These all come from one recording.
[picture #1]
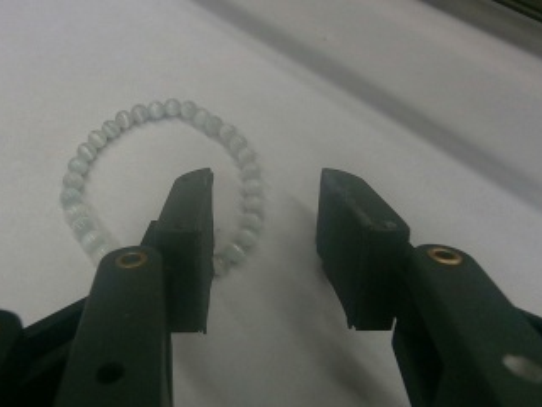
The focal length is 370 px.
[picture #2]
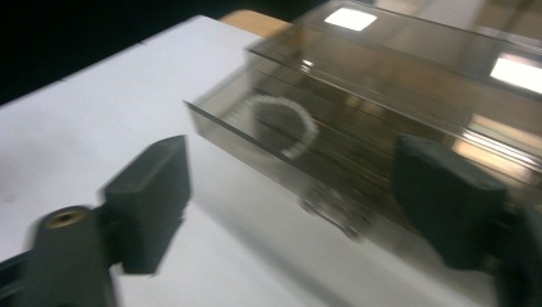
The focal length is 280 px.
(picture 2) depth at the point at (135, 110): 13 inches
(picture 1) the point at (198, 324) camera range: 3 inches
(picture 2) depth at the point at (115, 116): 13 inches
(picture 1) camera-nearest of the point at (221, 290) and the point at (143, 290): The point at (143, 290)
